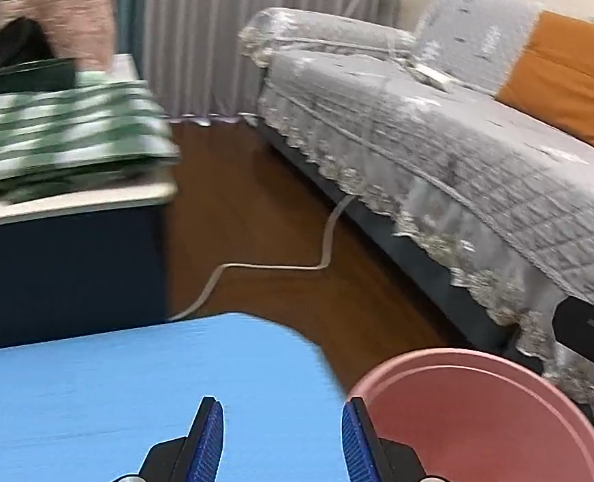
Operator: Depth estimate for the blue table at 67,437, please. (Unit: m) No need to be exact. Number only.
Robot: 0.19
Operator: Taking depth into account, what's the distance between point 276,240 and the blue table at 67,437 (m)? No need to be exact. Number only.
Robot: 0.86
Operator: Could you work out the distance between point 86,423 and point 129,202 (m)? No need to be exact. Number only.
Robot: 0.13
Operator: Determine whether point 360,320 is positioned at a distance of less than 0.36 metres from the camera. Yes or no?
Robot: No.
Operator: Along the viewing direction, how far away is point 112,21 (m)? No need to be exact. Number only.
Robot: 0.67
